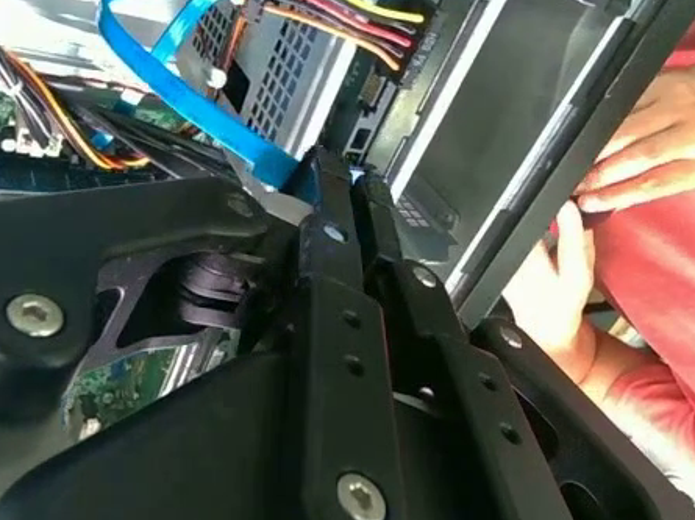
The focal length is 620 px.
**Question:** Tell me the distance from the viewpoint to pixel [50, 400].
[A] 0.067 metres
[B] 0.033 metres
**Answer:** A

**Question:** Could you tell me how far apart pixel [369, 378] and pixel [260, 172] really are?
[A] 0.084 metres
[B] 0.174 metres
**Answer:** A

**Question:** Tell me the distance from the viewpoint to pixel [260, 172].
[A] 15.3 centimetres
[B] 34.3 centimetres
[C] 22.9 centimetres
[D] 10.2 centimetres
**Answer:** A

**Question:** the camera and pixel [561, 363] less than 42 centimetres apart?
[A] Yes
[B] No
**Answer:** B

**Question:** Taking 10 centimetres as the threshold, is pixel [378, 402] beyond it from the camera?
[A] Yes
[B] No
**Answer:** B

